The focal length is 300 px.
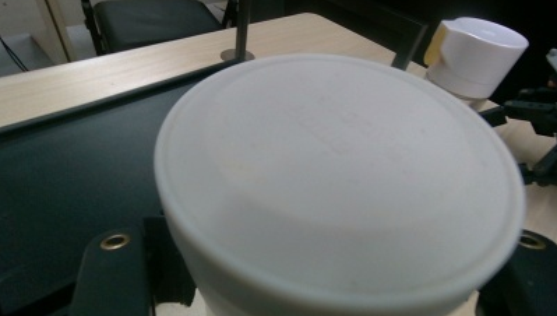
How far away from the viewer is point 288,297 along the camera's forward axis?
51mm

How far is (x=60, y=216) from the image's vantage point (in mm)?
210

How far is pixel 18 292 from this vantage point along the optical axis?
0.169 meters

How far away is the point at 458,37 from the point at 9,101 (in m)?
0.425

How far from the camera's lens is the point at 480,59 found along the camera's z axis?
242 mm

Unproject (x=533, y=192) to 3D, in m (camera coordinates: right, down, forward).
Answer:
(0.246, 0.033, 0.295)

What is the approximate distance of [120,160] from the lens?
0.260 m

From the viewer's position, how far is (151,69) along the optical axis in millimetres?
389

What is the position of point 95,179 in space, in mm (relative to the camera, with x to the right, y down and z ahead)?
(-148, 18, 240)

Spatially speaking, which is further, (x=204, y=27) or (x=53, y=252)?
(x=204, y=27)

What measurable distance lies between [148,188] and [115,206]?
28 millimetres

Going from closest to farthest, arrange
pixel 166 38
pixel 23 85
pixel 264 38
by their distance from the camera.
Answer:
pixel 23 85 → pixel 264 38 → pixel 166 38

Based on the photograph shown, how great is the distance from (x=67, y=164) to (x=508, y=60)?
0.368 meters

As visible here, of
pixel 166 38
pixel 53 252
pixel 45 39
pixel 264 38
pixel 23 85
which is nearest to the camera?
pixel 53 252

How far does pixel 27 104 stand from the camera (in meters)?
0.305

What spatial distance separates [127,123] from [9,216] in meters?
0.122

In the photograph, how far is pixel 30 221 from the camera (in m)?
0.203

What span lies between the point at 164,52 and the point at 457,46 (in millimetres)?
359

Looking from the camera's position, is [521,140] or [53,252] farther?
[521,140]

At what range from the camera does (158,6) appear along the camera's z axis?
3.702 feet

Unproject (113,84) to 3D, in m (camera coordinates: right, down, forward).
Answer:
(-0.193, -0.086, 0.351)

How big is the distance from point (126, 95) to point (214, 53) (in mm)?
170

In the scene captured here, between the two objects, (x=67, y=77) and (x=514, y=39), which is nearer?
(x=514, y=39)
